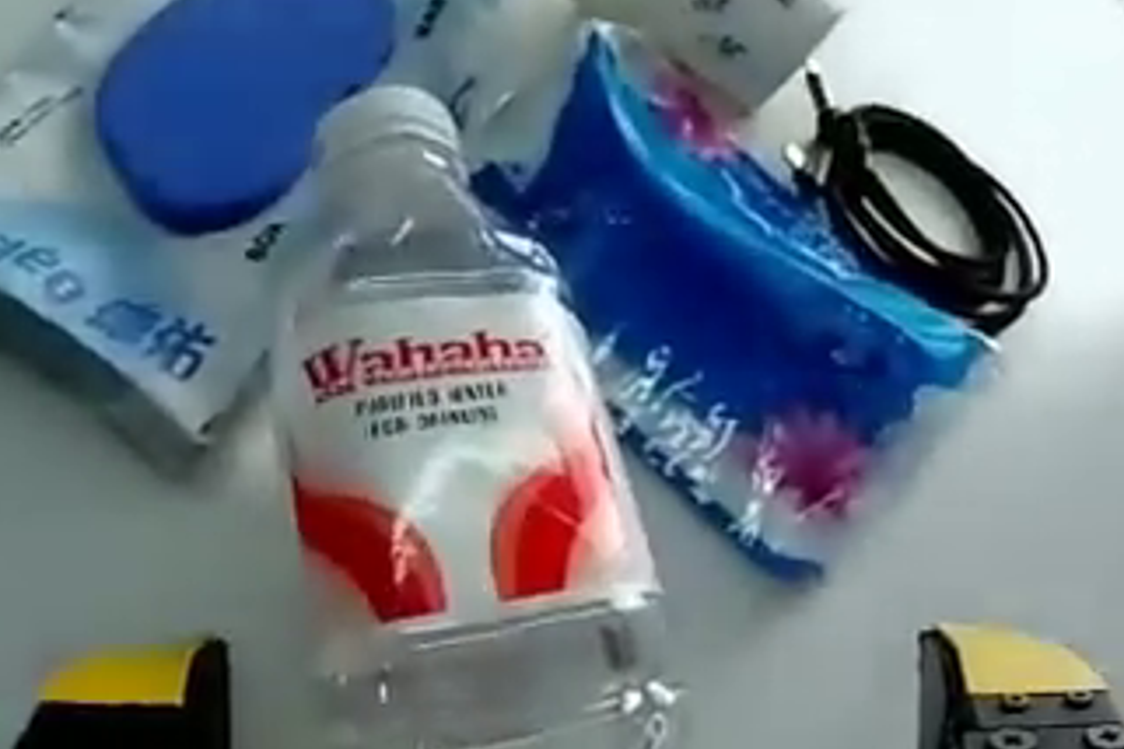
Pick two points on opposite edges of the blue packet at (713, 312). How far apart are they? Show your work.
Real span ≈ 11.6 cm
Edge pixels: (541, 161), (880, 459)
Span in pixels = √((880 − 541)² + (459 − 161)²) = 451 px
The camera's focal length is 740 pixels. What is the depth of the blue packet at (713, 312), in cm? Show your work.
Distance from the camera = focal length × real span / span in pixels = 740 × 11.6 / 451 = 19.0 cm
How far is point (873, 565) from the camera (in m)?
0.171
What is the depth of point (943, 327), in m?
0.161
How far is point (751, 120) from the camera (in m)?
0.252
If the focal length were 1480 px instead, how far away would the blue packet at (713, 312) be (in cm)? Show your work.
Distance from the camera = focal length × real span / span in pixels = 1480 × 11.6 / 451 = 38.1 cm
